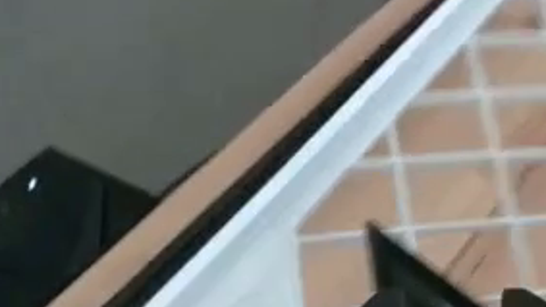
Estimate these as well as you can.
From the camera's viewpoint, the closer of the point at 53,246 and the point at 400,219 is the point at 400,219.
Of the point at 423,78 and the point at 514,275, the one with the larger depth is the point at 423,78.
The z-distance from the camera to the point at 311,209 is 19.8cm.
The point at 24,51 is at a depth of 144.1cm.
